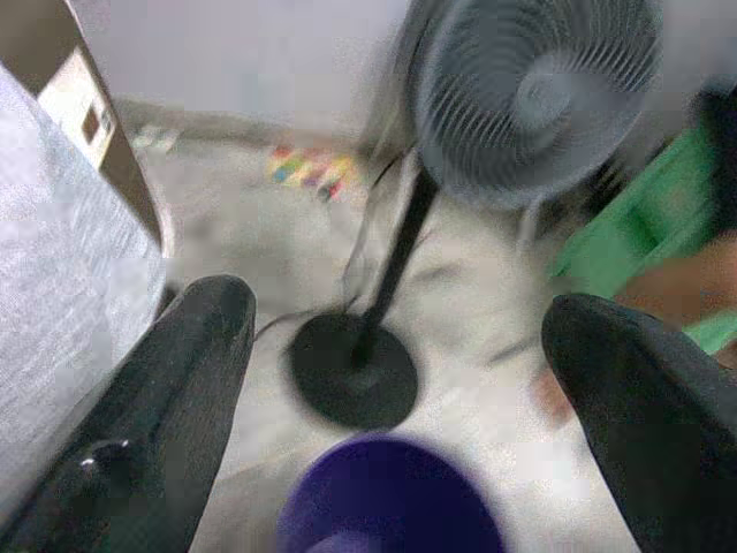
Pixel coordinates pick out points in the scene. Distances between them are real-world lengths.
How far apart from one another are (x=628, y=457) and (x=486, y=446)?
0.96 m

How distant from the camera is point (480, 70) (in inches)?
17.04

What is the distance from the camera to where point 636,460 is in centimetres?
7.3

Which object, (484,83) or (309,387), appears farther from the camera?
(309,387)

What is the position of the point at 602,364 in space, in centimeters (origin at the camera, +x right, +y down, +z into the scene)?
(4.1, 1.5, 8.3)

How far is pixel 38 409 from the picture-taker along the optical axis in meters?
0.14

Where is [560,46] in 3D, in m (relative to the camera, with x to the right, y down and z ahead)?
(0.174, -0.213, 0.430)

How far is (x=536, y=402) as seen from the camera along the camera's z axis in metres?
1.07

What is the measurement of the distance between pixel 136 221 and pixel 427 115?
29.9cm

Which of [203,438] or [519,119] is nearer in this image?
[203,438]

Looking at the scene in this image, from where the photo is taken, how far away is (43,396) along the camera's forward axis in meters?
0.15

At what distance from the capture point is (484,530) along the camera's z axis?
56.3cm

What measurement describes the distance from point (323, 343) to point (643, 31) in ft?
2.45

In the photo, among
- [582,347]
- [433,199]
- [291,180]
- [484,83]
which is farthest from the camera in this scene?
[291,180]

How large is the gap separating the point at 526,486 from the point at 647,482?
0.97m

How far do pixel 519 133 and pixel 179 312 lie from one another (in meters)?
0.46

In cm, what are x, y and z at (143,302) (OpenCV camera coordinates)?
(-10.8, 1.1, 22.4)

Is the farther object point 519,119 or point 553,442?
point 553,442

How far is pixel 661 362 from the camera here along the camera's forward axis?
0.227 ft

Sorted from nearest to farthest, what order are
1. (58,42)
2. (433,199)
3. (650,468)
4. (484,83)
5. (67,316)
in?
(650,468), (67,316), (58,42), (484,83), (433,199)

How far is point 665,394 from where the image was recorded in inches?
2.61

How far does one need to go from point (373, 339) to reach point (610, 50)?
600 mm

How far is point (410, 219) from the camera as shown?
689mm
